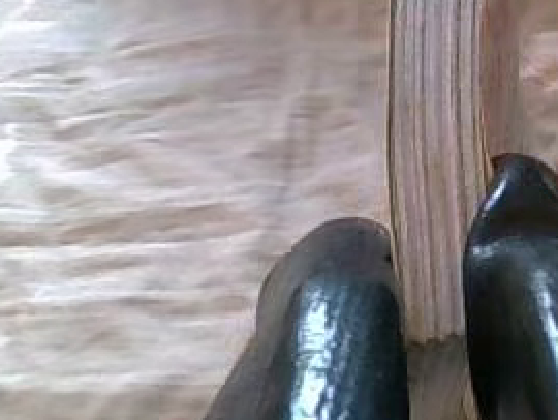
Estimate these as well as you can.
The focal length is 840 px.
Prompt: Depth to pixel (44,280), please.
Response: 47.6 centimeters

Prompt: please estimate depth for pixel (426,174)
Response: 8.1 centimeters

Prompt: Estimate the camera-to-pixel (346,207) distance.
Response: 44.1 centimeters

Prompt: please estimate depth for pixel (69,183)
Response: 51.3 centimeters

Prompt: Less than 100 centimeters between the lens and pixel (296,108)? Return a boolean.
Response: True

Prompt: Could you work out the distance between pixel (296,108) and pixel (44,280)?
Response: 16.8 centimeters

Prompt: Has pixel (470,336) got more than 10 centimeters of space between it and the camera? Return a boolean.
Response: False

